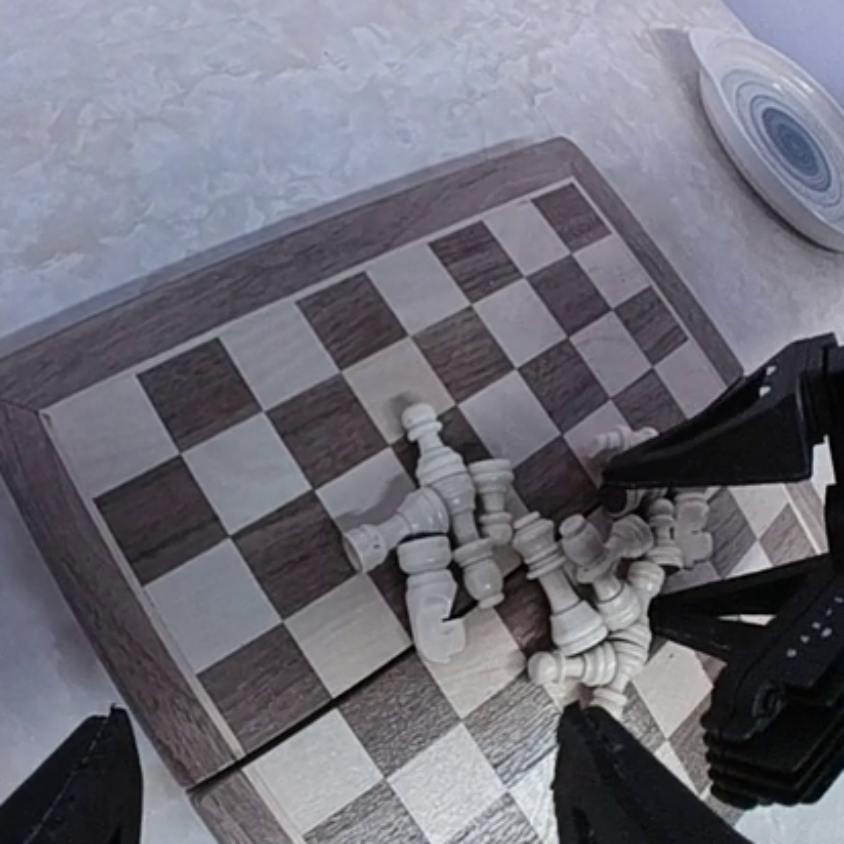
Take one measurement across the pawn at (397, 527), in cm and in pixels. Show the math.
Actual size ≈ 3.4 cm
Opposite edges: (346, 554), (444, 504)
Size in the image = √((444 − 346)² + (554 − 504)²) = 110 px
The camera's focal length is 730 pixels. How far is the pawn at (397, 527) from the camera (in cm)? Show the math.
Depth = focal length × actual size ÷ size in the image = 730 × 3.4 ÷ 110 = 22.6 cm
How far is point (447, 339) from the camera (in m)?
0.261
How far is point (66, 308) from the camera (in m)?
0.254
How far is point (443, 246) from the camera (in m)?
0.277
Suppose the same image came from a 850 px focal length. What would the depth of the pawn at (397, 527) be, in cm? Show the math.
Depth = focal length × actual size ÷ size in the image = 850 × 3.4 ÷ 110 = 26.3 cm
